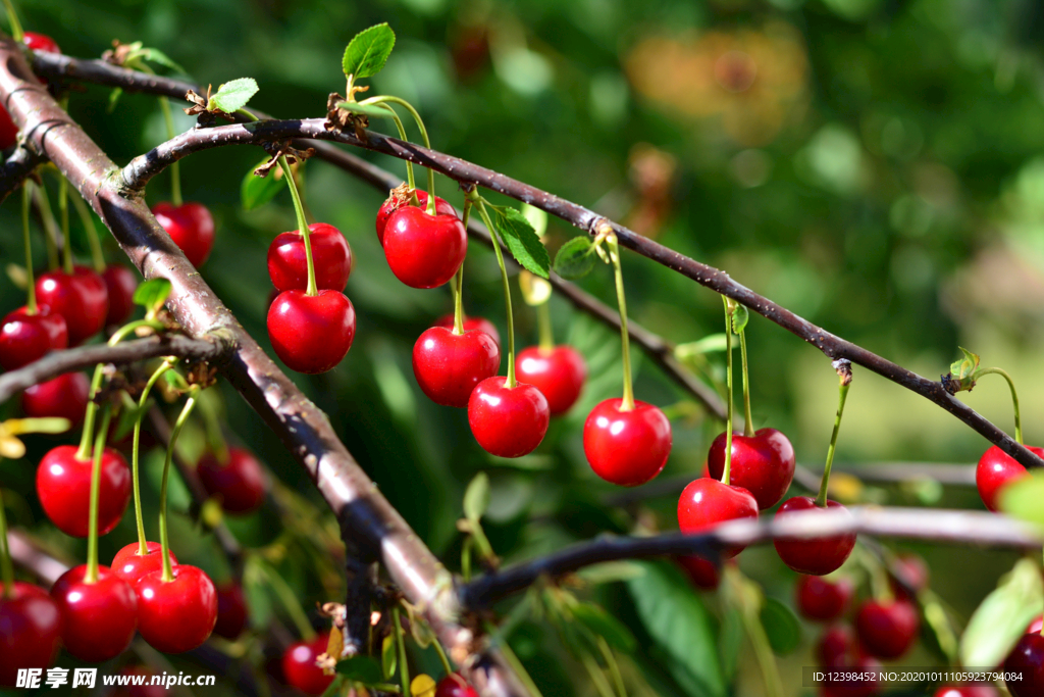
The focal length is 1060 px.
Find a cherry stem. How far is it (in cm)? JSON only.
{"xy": [166, 477], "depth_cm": 21.6}
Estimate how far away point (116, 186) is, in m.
0.217
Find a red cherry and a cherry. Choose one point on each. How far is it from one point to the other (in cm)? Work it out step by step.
Red cherry: pixel (95, 613), depth: about 20.7 cm
Cherry: pixel (77, 489), depth: about 22.5 cm
Offset in the image plane: about 2.4 cm
Depth offset = 22.5 - 20.7 = 1.8 cm
Distance = sqrt(offset in the image plane^2 + depth offset^2) = sqrt(2.4^2 + 1.8^2) = 3.0 cm
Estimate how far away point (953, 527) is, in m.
0.141
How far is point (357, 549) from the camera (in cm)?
20.6
